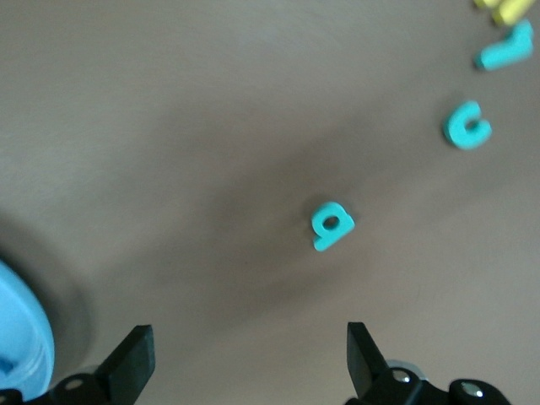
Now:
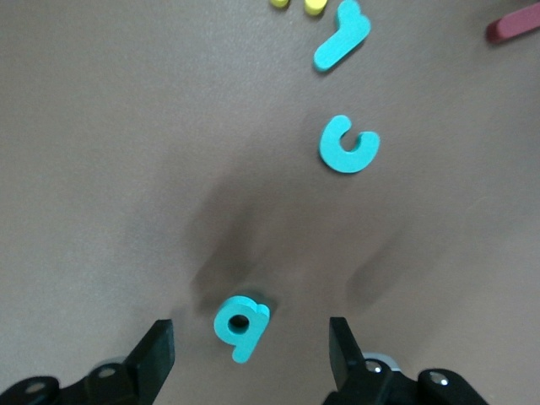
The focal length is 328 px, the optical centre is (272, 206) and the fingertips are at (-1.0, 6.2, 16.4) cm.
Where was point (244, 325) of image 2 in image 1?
[332, 225]
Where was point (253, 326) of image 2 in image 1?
[340, 228]
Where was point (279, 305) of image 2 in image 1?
[362, 219]
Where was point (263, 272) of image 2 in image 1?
[359, 192]
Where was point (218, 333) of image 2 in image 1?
[313, 224]
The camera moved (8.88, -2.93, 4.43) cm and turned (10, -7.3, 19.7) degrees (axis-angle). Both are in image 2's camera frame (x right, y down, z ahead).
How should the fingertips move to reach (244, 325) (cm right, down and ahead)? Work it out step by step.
In image 1: (332, 225)
Lens distortion: small
Corrected for the turn = (332, 225) rotated by (-10, 7.3, -19.7) degrees = (391, 254)
Disparity in x = 391 - 244 = 147 px
Pixels from centre = 391 - 272 = 119 px
Depth = (focal length × move right - pixels from centre × move ahead) / disparity = (328 × 8.88 - 119 × 4.43) / 147 = (2912.64 - 527.17) / 147 = 2385.47 / 147 = 16.2 cm
Right of the camera = (x - centre x) × depth / focal length = (244 - 272) × 16.2 / 328 = -1.4 cm
Down from the camera = (y - centre y) × depth / focal length = (325 - 206) × 16.2 / 328 = 5.9 cm
Offset = (right, down, depth) - fingertips = (-1.4, 5.9, 16.2) - (-1.0, 6.2, 16.4) = (-0.4, -0.3, -0.2) cm
Would closing now pinch that exact spot? yes
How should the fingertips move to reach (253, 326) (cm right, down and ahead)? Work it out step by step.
In image 1: (340, 228)
Lens distortion: small
Corrected for the turn = (340, 228) rotated by (-10, 7.3, -19.7) degrees = (400, 254)
Disparity in x = 400 - 253 = 147 px
Pixels from centre = 400 - 272 = 128 px
Depth = (focal length × move right - pixels from centre × move ahead) / disparity = (328 × 8.88 - 128 × 4.43) / 147 = (2912.64 - 567.04) / 147 = 2345.6 / 147 = 16.0 cm
Right of the camera = (x - centre x) × depth / focal length = (253 - 272) × 16.0 / 328 = -0.9 cm
Down from the camera = (y - centre y) × depth / focal length = (326 - 206) × 16.0 / 328 = 5.9 cm
Offset = (right, down, depth) - fingertips = (-0.9, 5.9, 16.0) - (-1.0, 6.2, 16.4) = (0.1, -0.3, -0.4) cm
Would closing now pinch that exact spot? yes
